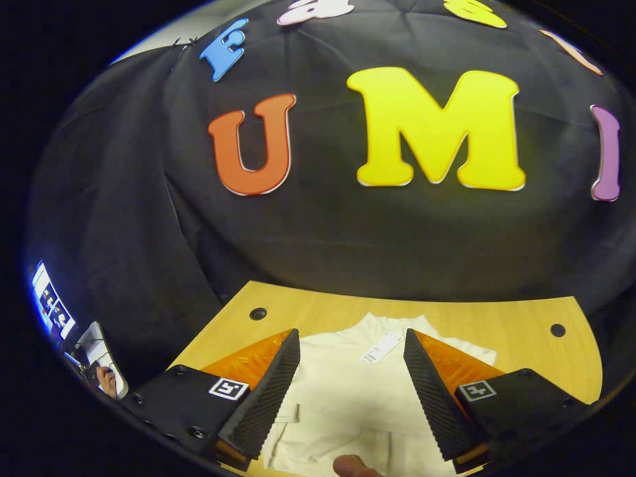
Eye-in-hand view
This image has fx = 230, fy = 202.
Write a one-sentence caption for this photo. A two-fingered gripper hovers over a cream garment on a wooden table, with colourful letters on a black backdrop.
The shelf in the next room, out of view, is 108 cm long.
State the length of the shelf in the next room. 108 cm
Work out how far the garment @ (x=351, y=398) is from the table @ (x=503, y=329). 42.0 cm.
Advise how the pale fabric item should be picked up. Pinch it gently and lift slowly
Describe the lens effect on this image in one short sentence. The wide-angle fisheye view curves the scene and leaves dark corners.
